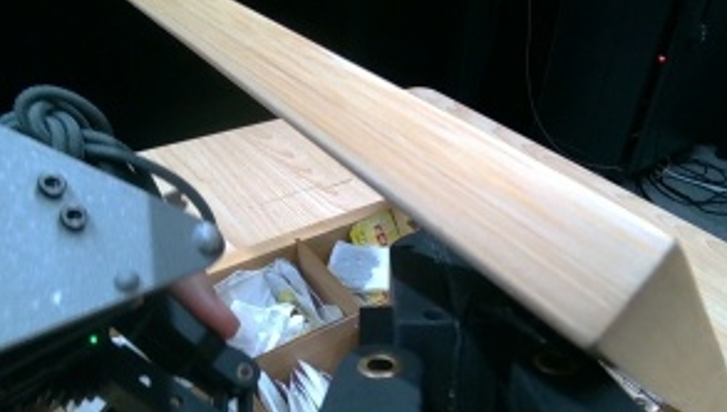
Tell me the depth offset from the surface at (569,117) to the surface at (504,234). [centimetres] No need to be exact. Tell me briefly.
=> Close to -163 centimetres.
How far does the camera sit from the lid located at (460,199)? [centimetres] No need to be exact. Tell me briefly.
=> About 7 centimetres.
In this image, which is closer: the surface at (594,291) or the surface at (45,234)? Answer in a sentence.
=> The surface at (594,291) is closest.
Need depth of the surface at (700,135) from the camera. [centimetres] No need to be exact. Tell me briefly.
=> 191 centimetres from the camera.
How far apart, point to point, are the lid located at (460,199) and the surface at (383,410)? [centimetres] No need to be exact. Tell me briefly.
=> Looks like 3 centimetres.
